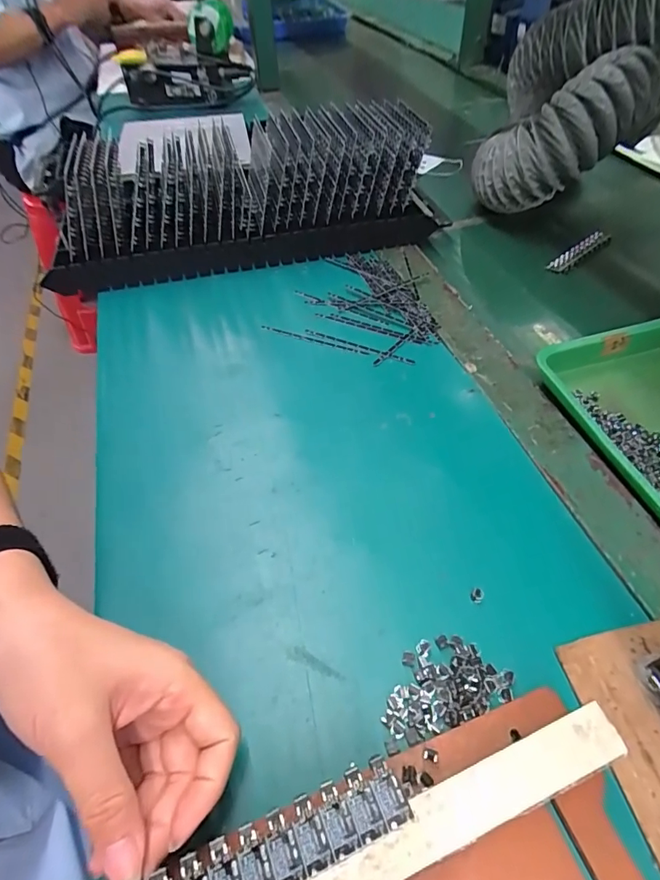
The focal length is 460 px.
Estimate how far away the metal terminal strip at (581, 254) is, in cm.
51.6
